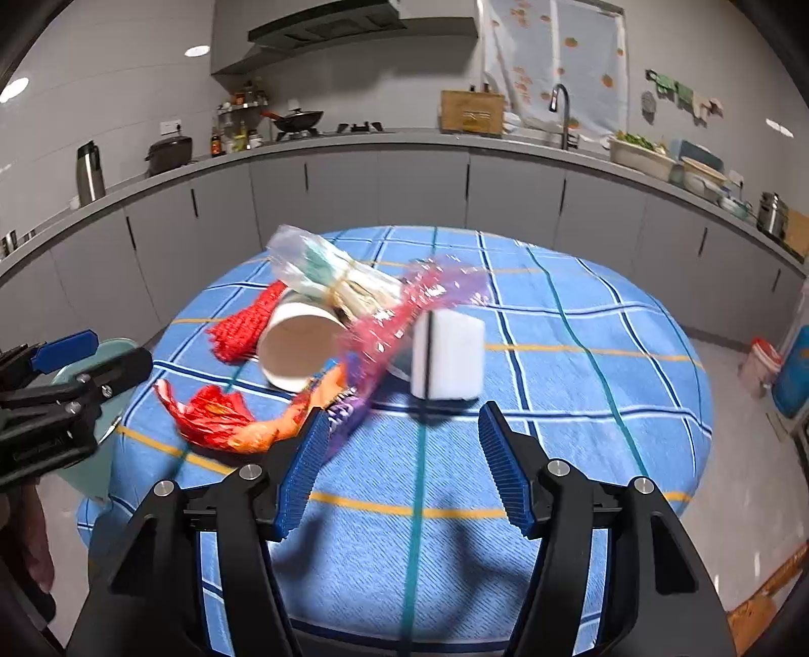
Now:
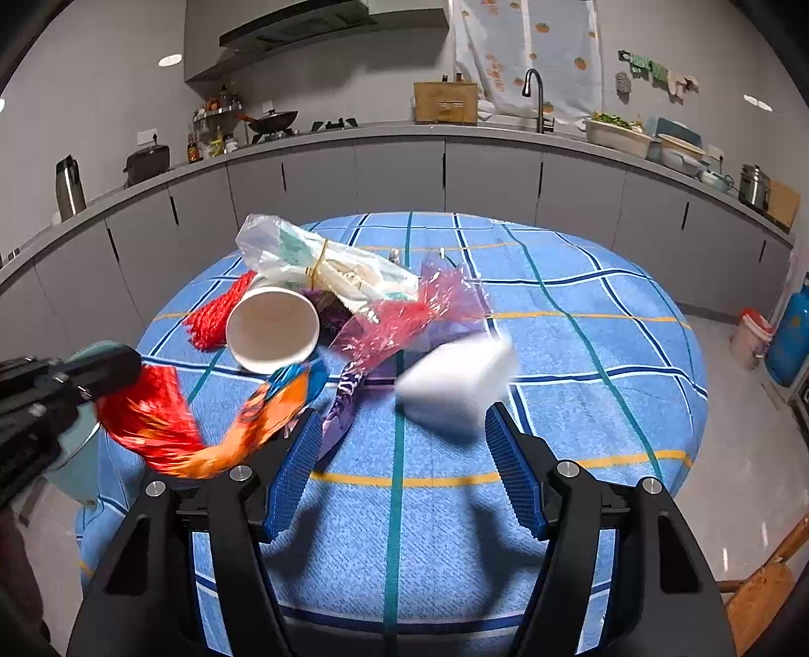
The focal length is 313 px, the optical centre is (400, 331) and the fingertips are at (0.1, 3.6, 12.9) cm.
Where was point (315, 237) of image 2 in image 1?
[342, 254]
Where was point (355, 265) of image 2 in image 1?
[377, 290]
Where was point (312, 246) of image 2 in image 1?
[336, 266]
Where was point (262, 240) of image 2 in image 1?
[289, 252]
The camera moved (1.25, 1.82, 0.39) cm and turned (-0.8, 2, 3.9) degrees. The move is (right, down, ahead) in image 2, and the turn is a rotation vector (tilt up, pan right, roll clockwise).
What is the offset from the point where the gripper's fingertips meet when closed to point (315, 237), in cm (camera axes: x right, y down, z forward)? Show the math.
Same point in image 1: (342, 254)
Lens distortion: too large to triangulate
Estimated depth ≈ 22.6 cm
Right of the camera ≈ -6.6 cm
Down from the camera ≈ -7.2 cm
From the fingertips = (right, down, depth) − fingertips = (-6.6, -7.2, 22.6) − (0.1, 3.6, 12.9) = (-6.7, -10.8, 9.7) cm
Between the fingers? no
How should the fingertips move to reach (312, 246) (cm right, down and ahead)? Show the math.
Same point in image 1: (336, 266)
Lens distortion: too large to triangulate
Estimated depth ≈ 21.4 cm
Right of the camera ≈ -6.4 cm
Down from the camera ≈ -6.1 cm
From the fingertips = (right, down, depth) − fingertips = (-6.4, -6.1, 21.4) − (0.1, 3.6, 12.9) = (-6.5, -9.7, 8.5) cm
Between the fingers? no
